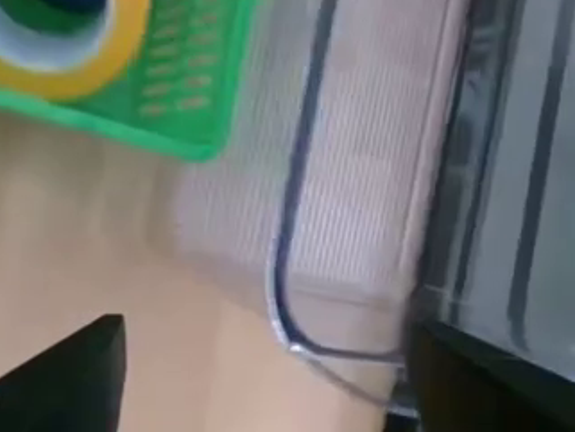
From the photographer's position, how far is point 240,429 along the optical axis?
25.0 cm

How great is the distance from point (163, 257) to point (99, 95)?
0.066m

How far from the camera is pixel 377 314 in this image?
0.961ft

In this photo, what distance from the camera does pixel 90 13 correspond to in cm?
17.9

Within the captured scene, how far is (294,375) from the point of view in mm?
265

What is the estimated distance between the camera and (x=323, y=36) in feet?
0.857

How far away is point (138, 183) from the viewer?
0.711 feet

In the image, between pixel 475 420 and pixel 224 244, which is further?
pixel 224 244

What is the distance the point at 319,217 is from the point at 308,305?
0.132 feet

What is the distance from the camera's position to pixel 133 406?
0.721 feet

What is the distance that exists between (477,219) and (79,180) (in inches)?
7.98

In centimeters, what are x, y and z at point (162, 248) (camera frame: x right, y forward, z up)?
(-4.9, 22.3, -1.3)

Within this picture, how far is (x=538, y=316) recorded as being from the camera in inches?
13.76

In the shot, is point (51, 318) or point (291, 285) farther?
point (291, 285)

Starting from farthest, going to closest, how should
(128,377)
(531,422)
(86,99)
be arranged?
(128,377), (86,99), (531,422)

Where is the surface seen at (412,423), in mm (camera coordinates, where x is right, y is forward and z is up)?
(63, 301, -106)

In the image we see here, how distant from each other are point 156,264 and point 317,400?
0.355ft

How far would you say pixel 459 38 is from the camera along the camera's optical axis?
308mm

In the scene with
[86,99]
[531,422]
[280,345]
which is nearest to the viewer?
[531,422]

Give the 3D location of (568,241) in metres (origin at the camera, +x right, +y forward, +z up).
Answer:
(0.164, 0.362, -0.015)

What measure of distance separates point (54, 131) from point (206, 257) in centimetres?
7.7

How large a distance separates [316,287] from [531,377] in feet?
0.616
